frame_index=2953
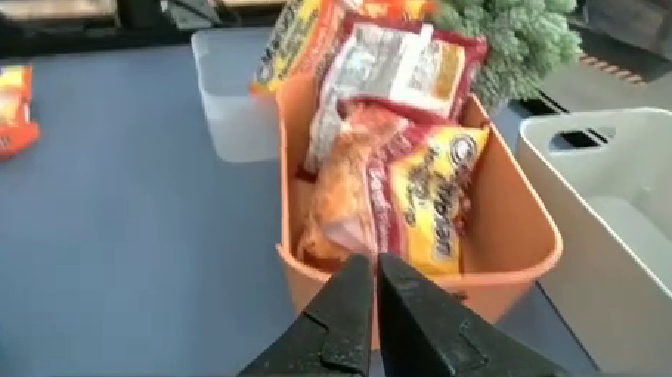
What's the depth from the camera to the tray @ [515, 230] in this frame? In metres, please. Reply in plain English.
It's about 0.277 m away.
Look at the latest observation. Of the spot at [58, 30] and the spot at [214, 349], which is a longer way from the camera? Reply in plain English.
Probably the spot at [58, 30].
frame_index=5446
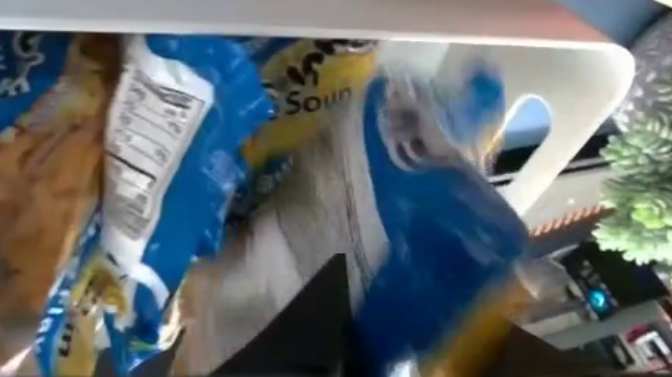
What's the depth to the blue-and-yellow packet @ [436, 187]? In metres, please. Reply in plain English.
About 0.084 m from the camera.
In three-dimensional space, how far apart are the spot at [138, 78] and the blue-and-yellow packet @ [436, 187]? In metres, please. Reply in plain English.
Looks like 0.060 m.
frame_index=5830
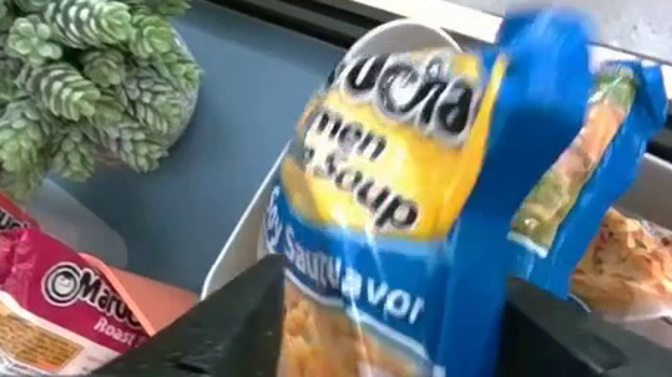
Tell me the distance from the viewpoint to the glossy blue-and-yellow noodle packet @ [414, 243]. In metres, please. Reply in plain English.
It's roughly 0.082 m from the lens.
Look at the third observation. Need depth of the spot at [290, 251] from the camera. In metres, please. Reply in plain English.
0.106 m from the camera.
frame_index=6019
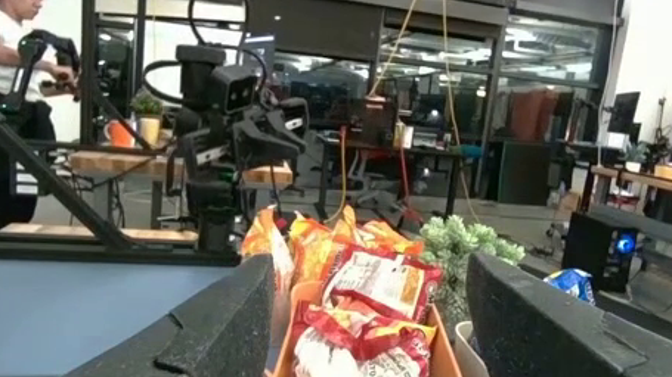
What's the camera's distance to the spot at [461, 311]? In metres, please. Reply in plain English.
The camera is 0.537 m from the spot at [461, 311].
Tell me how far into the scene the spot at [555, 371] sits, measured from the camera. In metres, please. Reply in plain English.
0.071 m, roughly.
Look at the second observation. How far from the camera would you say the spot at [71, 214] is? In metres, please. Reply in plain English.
That's 0.100 m.
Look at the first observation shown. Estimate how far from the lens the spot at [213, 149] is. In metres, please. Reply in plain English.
It's 0.416 m away.
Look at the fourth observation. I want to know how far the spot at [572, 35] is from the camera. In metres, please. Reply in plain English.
Roughly 4.325 m.
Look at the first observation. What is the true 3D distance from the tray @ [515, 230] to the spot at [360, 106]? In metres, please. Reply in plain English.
Approximately 0.121 m.
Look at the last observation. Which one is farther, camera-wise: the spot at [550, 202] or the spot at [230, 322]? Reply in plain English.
The spot at [550, 202].
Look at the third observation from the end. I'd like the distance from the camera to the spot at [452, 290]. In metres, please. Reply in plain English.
Looks like 0.071 m.
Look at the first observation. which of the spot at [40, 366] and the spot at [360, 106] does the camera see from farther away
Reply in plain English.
The spot at [360, 106] lies farther out.
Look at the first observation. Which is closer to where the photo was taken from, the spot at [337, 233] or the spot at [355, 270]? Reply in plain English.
The spot at [355, 270], by the look of it.
